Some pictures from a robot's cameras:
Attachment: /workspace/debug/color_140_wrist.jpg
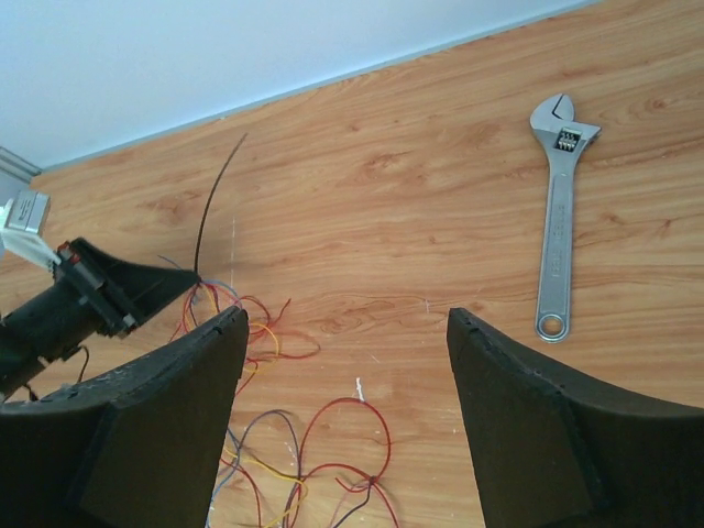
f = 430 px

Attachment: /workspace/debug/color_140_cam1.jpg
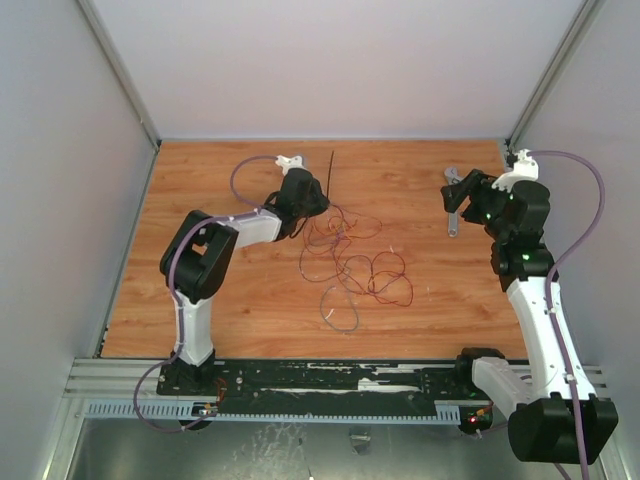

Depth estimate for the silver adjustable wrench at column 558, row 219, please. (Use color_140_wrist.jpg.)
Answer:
386mm
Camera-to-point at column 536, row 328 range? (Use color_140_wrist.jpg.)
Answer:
362mm
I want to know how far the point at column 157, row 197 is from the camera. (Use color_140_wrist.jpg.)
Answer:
654mm
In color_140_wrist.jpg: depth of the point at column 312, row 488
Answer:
392mm
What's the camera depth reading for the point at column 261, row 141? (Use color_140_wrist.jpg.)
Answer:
604mm
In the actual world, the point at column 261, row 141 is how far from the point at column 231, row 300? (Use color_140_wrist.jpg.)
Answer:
235mm
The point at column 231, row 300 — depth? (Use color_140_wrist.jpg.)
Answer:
517mm
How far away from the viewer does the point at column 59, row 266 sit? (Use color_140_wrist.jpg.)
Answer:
374mm
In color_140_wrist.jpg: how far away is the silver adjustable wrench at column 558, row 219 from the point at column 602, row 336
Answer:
108mm
